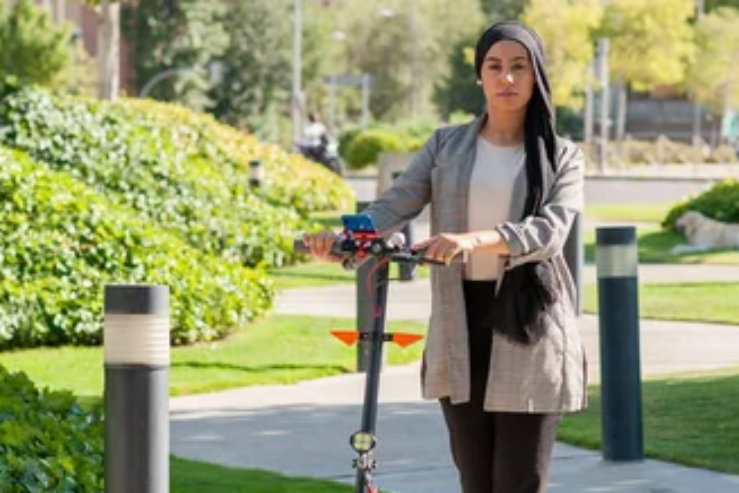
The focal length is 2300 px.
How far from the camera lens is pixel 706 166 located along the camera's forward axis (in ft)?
232

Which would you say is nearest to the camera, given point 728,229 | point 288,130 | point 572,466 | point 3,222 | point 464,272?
point 464,272

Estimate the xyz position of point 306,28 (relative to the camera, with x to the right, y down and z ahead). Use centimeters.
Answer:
(-217, -749, 7932)

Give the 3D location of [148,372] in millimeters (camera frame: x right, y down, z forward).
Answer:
(-598, 339, 6232)

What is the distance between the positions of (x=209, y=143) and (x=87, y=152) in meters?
5.33

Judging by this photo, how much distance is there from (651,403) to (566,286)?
6.53m

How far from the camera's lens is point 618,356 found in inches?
398

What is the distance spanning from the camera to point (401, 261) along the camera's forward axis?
18.4ft

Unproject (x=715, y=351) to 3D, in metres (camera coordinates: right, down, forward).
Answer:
(2.36, 0.72, 15.59)

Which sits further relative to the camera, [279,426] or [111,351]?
[279,426]

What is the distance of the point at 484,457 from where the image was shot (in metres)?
6.08

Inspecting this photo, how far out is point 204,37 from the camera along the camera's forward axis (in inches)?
2819

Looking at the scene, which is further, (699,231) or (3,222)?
(699,231)

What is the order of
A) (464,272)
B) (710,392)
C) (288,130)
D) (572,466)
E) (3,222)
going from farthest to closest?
(288,130), (3,222), (710,392), (572,466), (464,272)

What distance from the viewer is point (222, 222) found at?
22.1 metres

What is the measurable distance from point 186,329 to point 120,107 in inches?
325

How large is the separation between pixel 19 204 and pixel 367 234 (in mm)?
10049

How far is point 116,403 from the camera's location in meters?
6.26

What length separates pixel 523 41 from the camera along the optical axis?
233 inches

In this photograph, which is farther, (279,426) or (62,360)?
(62,360)

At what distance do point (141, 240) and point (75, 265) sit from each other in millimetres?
876

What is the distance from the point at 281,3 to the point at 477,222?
69684 mm

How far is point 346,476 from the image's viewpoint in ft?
32.8
